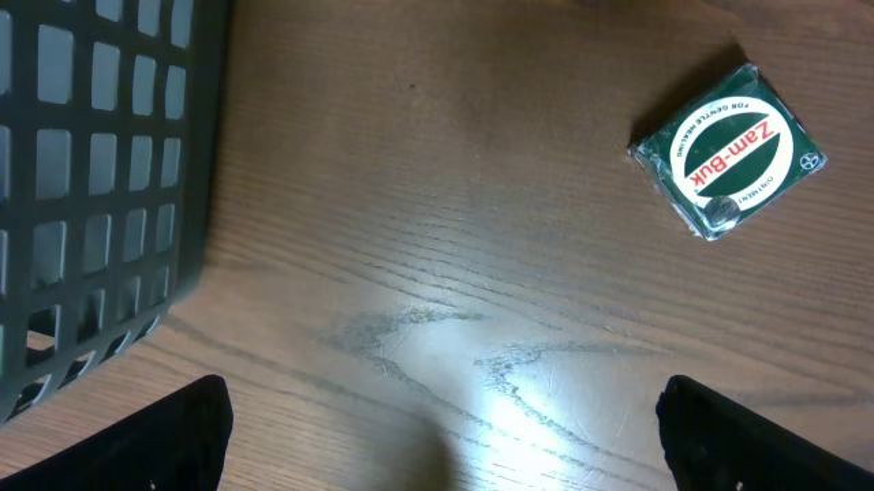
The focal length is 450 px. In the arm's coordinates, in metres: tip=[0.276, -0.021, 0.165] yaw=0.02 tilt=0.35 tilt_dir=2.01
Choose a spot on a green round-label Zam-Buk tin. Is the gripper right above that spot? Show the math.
Green round-label Zam-Buk tin: pixel (732, 152)
Going straight down, the gripper lands at: (481, 260)
Offset right in the image: about 0.123 m
Offset up in the image: about 0.064 m
Image right, in the arm's axes = (cos(yaw), sin(yaw)) = (cos(0.02), sin(0.02)) = (1.000, 0.020)
Image up, in the arm's axes = (-sin(yaw), cos(yaw)) = (-0.020, 1.000)
Move = offset right * image right + offset up * image up = 0.123 * (1.000, 0.020) + 0.064 * (-0.020, 1.000) = (0.122, 0.066) m
Target = tip + move = (0.276, -0.021) + (0.122, 0.066) = (0.398, 0.045) m
Length of the move = sqrt(0.122^2 + 0.066^2) = 0.139 m
Lined up (within 0.02 m)? 0.139 >= 0.02, so no
